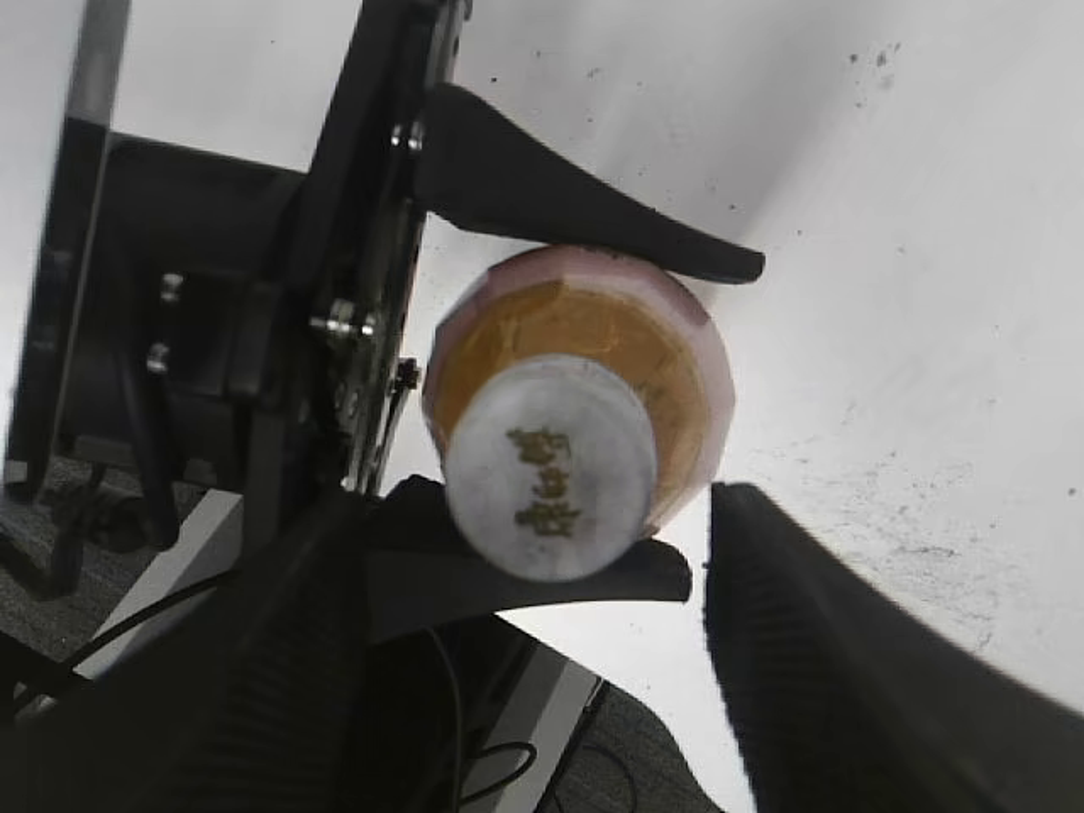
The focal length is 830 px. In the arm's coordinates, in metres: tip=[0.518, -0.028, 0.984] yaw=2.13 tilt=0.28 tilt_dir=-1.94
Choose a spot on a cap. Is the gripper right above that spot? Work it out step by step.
Cap: pixel (546, 470)
Where the gripper would land: (537, 549)
Error right in the image ≈ 0.002 m
Error up in the image ≈ 0.014 m
Image right, in the arm's axes = (cos(yaw), sin(yaw)) = (cos(2.13), sin(2.13)) = (-0.531, 0.848)
Image up, in the arm's axes = (-sin(yaw), cos(yaw)) = (-0.848, -0.531)
Move = error right · image right + error up · image up = 0.002 · (-0.531, 0.848) + 0.014 · (-0.848, -0.531) = (-0.013, -0.006) m
New position = tip + move = (0.518, -0.028) + (-0.013, -0.006) = (0.505, -0.034) m
Length of the move = √((-0.013)² + (-0.006)²) = 0.014 m
Lined up (within 0.02 m)? 0.014 < 0.02, so yes
